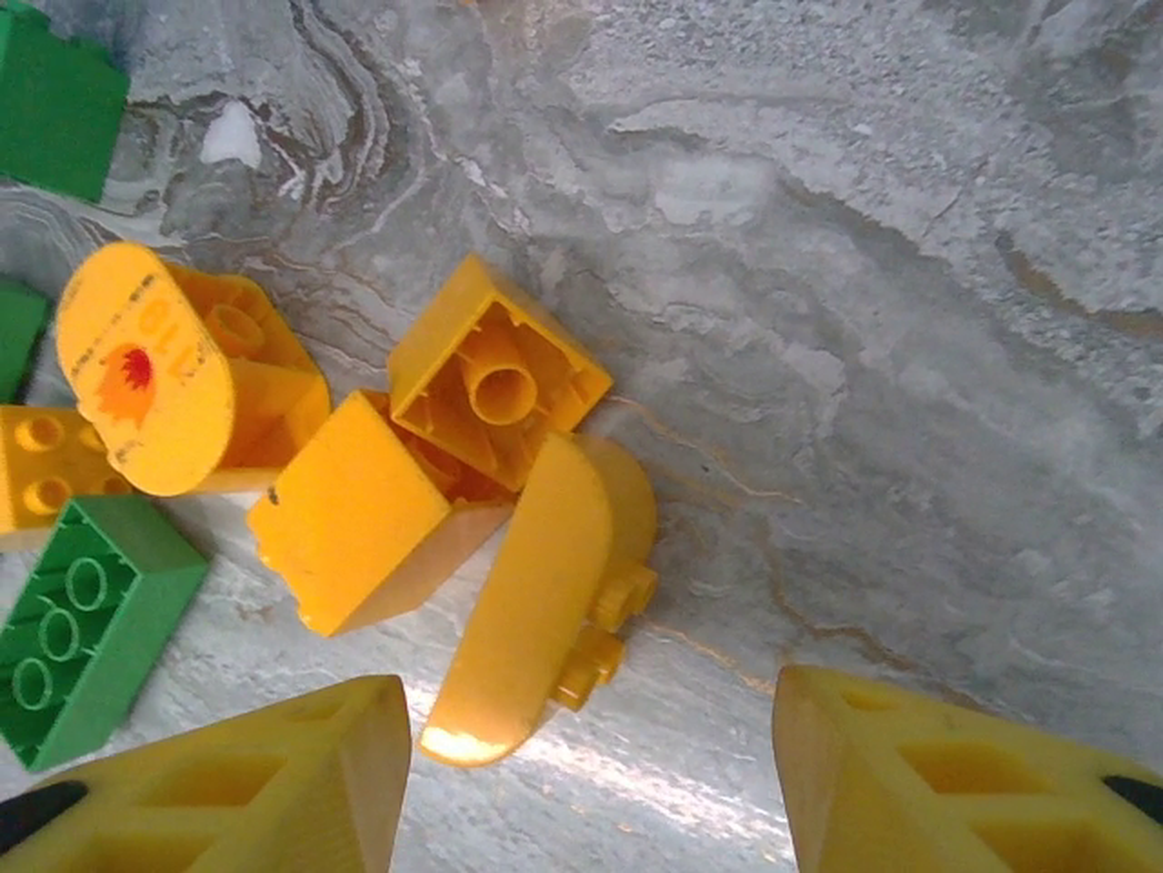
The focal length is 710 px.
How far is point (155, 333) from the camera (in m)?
0.154
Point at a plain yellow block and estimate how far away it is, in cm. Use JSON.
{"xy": [373, 530], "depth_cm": 13.4}
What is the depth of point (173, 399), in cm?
15.2
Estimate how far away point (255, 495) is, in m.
0.183
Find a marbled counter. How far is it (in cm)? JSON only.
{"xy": [873, 273], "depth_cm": 13.5}
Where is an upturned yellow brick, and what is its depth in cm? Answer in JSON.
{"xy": [495, 373], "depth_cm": 14.3}
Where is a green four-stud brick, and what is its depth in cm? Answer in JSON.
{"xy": [82, 628], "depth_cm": 17.1}
